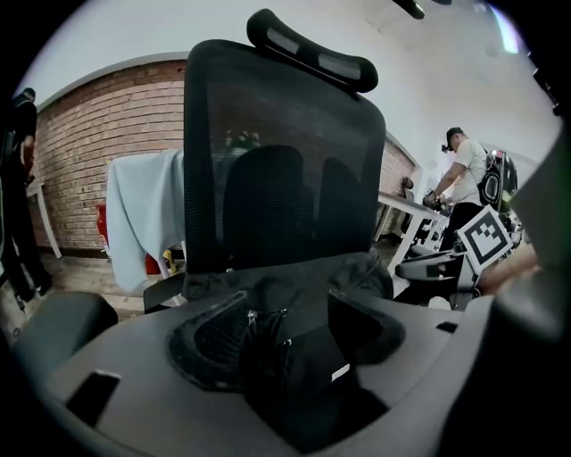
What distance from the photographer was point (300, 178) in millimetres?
236

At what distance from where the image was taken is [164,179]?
0.793 ft

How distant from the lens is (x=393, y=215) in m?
1.728

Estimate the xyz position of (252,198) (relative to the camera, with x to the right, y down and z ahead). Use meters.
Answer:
(-0.053, -0.046, 0.212)

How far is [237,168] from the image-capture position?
0.197 meters

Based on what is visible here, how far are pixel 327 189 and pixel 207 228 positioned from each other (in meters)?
0.234

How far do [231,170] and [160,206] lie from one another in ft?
0.719

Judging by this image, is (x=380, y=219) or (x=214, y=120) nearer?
(x=214, y=120)

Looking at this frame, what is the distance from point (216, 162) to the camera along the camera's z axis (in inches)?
7.24

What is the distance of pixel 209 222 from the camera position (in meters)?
0.196

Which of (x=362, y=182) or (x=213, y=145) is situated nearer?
(x=213, y=145)

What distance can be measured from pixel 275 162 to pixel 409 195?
2.339 meters

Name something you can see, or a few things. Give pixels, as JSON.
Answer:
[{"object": "pale blue cloth", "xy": [144, 214]}, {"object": "person", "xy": [459, 178]}, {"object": "black mesh office chair", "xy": [277, 170]}]

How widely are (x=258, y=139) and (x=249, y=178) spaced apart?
70 millimetres

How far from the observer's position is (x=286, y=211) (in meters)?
0.236

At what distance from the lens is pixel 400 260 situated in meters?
0.699

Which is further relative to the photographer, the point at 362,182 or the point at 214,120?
the point at 362,182

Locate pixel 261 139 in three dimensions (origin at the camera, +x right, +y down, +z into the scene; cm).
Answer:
(-3.8, -14.7, 20.1)
